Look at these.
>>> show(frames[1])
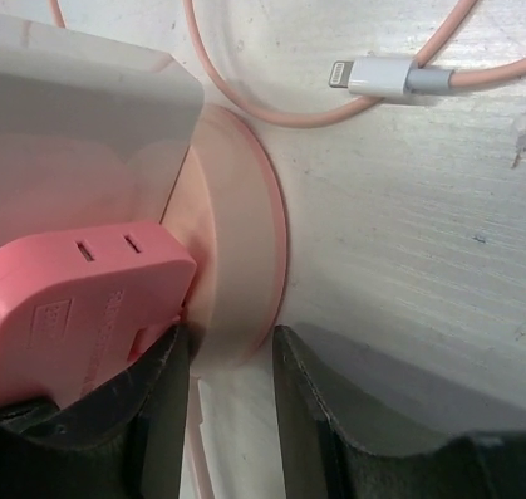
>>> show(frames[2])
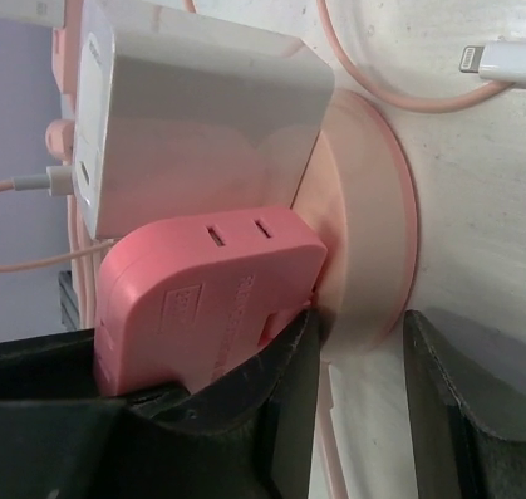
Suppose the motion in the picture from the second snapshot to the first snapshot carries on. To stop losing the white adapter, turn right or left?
Left
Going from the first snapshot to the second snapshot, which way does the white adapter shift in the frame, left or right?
Right
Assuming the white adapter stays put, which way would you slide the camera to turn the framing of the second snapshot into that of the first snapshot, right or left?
Right
